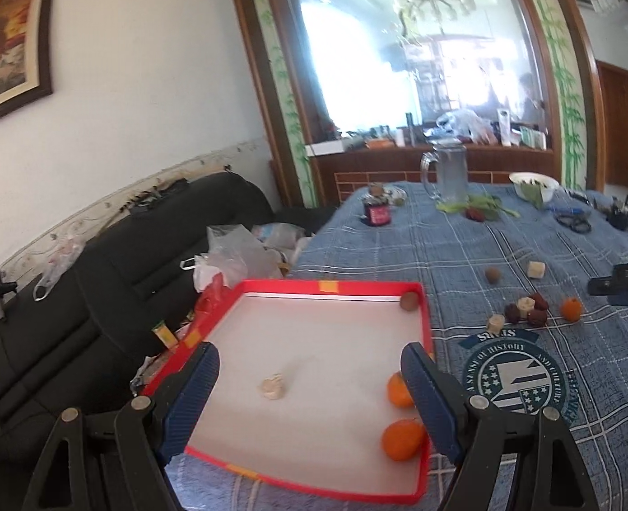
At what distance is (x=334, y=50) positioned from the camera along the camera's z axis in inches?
48.69

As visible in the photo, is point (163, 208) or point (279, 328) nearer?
point (279, 328)

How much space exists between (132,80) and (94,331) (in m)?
1.16

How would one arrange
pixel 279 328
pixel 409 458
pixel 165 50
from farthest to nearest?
pixel 165 50
pixel 279 328
pixel 409 458

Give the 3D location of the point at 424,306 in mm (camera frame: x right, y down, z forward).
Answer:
(125, 56, 293)

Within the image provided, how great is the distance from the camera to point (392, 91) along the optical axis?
120.6cm

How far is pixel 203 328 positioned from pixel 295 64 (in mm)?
1475

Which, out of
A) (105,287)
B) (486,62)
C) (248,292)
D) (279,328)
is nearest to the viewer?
(279,328)

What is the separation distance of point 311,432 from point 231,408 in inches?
3.22

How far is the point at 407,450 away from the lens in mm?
151

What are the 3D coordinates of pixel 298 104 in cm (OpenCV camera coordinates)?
(-7.9, -80.4, 133.2)

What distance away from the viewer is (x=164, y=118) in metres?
1.16

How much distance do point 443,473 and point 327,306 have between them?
0.25 m

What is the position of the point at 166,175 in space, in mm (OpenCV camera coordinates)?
(-738, -411, 1227)

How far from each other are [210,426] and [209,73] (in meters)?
1.76

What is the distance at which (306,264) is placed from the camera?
48.1cm

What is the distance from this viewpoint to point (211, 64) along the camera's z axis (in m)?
1.32

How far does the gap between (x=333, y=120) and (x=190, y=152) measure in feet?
2.70

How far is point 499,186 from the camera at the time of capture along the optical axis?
686mm

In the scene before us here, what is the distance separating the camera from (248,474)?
5.74 inches

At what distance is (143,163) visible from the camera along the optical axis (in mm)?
1114

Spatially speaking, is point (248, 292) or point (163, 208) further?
point (163, 208)

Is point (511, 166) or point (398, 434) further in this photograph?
point (511, 166)
